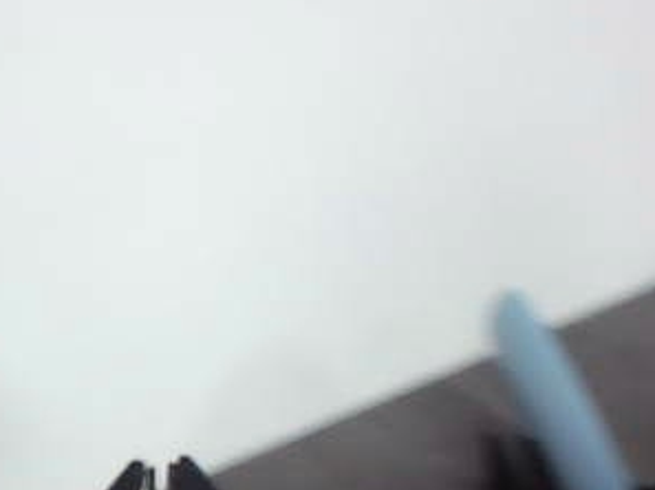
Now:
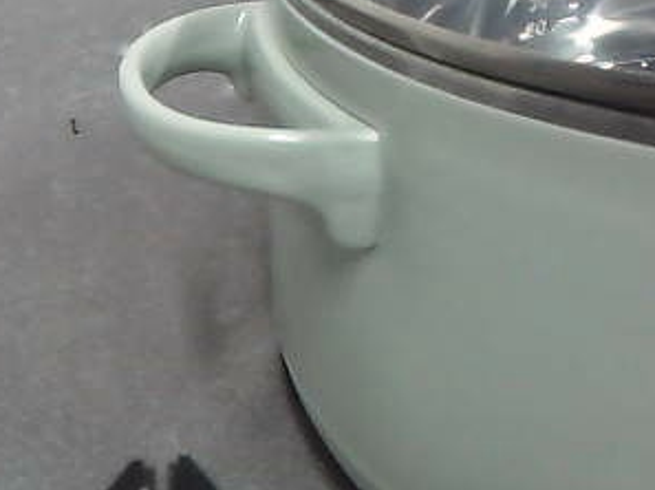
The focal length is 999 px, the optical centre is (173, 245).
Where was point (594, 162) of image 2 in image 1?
out of view
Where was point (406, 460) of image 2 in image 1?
out of view
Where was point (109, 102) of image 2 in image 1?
out of view
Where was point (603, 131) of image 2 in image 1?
out of view
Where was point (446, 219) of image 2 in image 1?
out of view
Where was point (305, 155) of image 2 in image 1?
out of view
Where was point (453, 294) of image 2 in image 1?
out of view
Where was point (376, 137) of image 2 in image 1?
out of view
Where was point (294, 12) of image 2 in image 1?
out of view
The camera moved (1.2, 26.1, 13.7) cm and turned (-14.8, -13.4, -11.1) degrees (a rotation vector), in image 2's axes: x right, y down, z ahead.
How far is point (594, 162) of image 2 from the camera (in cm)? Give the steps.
Match in image 1: out of view, so can't triangulate
Estimated depth ≈ 14.4 cm
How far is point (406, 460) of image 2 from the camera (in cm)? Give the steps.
Match in image 1: out of view, so can't triangulate
Estimated depth ≈ 21.7 cm
